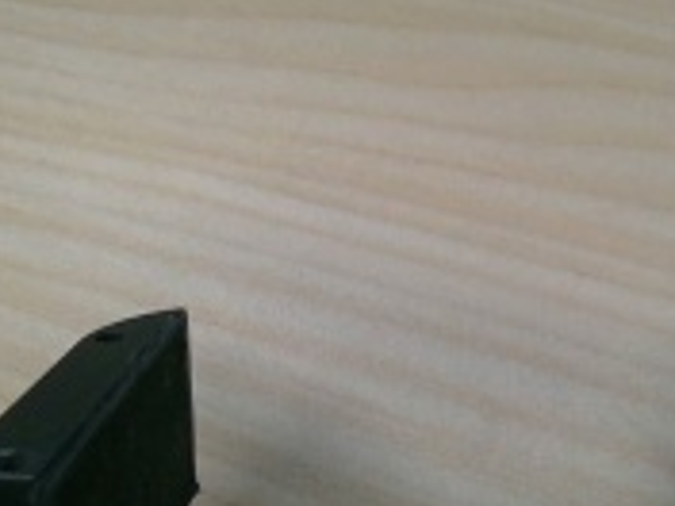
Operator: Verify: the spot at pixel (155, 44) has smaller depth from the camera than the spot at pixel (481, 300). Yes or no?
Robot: no
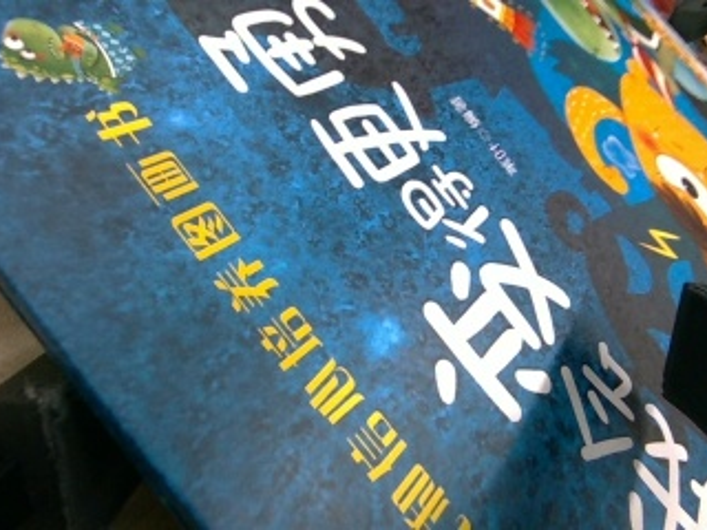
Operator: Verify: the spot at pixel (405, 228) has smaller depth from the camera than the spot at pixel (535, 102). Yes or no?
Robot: yes
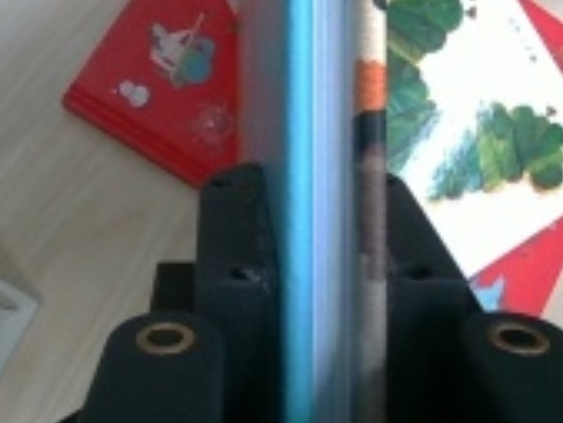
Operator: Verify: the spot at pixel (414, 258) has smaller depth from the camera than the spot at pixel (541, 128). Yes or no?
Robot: yes
